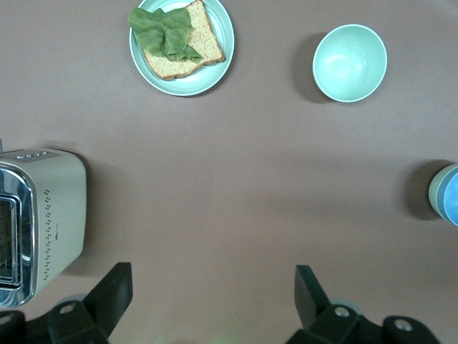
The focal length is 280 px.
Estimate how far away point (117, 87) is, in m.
0.56
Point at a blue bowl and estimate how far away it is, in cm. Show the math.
Pixel: (444, 184)
Endpoints: (443, 169), (443, 218)
Size in pixels = 218 - 169 = 49 px
Actual size ~ 9.7 cm
Distance from the camera = focal length * actual size / size in pixels = 280 * 9.7 / 49 = 55.4 cm
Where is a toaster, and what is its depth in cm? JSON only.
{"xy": [44, 186], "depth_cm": 45.3}
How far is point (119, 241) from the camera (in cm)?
62.9
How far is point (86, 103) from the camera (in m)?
0.57
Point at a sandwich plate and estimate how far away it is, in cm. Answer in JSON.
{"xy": [191, 85], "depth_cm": 55.4}
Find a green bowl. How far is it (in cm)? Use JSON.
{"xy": [351, 59], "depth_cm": 54.3}
